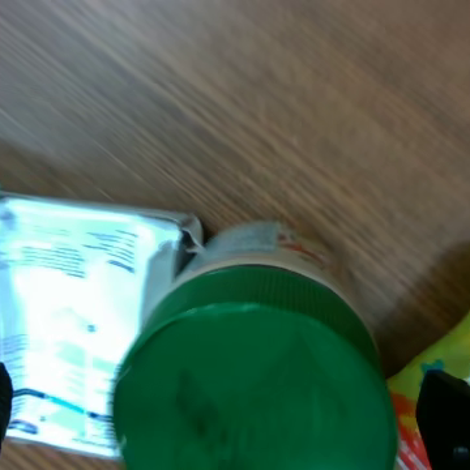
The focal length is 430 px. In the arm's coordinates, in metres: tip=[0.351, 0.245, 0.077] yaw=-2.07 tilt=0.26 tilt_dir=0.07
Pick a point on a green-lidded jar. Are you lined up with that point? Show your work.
Green-lidded jar: pixel (251, 392)
Spot straight below the gripper: (213, 389)
Error right in the picture ≈ 0.008 m
Error up in the picture ≈ 0.000 m
Picture right, in the arm's axes = (cos(yaw), sin(yaw)) = (cos(-2.07), sin(-2.07)) = (-0.479, -0.878)
Picture up, in the arm's axes = (-sin(yaw), cos(yaw)) = (0.878, -0.479)
Move = error right * picture right + error up * picture up = 0.008 * (-0.479, -0.878) + 0.000 * (0.878, -0.479) = (-0.004, -0.007) m
New position = tip + move = (0.351, 0.245) + (-0.004, -0.007) = (0.347, 0.238) m
Distance to move = sqrt((-0.004)^2 + (-0.007)^2) = 0.008 m
Lined up (within 0.02 m)? 0.008 < 0.02, so yes
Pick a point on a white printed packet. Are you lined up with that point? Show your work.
White printed packet: pixel (85, 260)
Spot straight below the gripper: (213, 389)
Error right in the picture ≈ -0.057 m
Error up in the picture ≈ 0.011 m
Picture right, in the arm's axes = (cos(yaw), sin(yaw)) = (cos(-2.07), sin(-2.07)) = (-0.479, -0.878)
Picture up, in the arm's axes = (-sin(yaw), cos(yaw)) = (0.878, -0.479)
Move = error right * picture right + error up * picture up = -0.057 * (-0.479, -0.878) + 0.011 * (0.878, -0.479) = (0.037, 0.045) m
New position = tip + move = (0.351, 0.245) + (0.037, 0.045) = (0.388, 0.290) m
Distance to move = sqrt(0.037^2 + 0.045^2) = 0.058 m
Lined up (within 0.02 m)? 0.058 >= 0.02, so no
